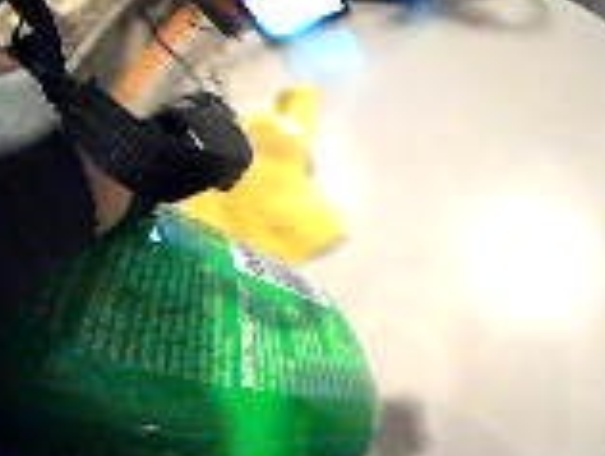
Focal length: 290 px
camera to pixel column 461, row 262 distance pls
A rough figure will do. Answer in a sentence.
Pixel column 461, row 262 appears at a camera distance of 18 centimeters.
Compare pixel column 430, row 216 with pixel column 564, row 316: which one is closer to the camera? Answer in a sentence.
When pixel column 430, row 216 and pixel column 564, row 316 are compared by distance to the camera, the closer is pixel column 564, row 316.
So how far away from us is pixel column 560, row 235 in this picture? A rough figure will do. Answer in a sentence.
From the viewpoint of this photo, pixel column 560, row 235 is 15 centimeters away.
Depth to pixel column 392, row 300, please. A rough figure will do. Answer in a sentence.
Pixel column 392, row 300 appears at a camera distance of 20 centimeters.
Give me the range from the camera to pixel column 553, row 454. A rough figure will do. Answer in a sentence.
Looking through the camera, pixel column 553, row 454 is about 10 centimeters away.
Checking: how far is pixel column 534, row 289 from my camera right now? A rough figure will do. Answer in a sentence.
The z-distance from the camera to pixel column 534, row 289 is 15 centimeters.
